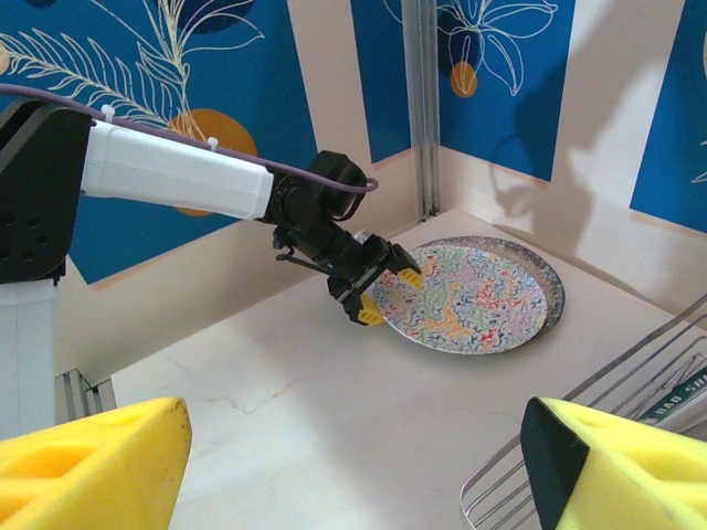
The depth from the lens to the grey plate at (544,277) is 66.5 cm.
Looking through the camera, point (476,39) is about 68.3 cm away.
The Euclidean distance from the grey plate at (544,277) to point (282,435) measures 44.7 cm.
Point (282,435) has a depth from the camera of 53.1 cm.
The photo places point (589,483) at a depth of 6.9 cm.
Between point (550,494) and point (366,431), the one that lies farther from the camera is point (366,431).
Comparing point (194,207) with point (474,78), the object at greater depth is point (474,78).
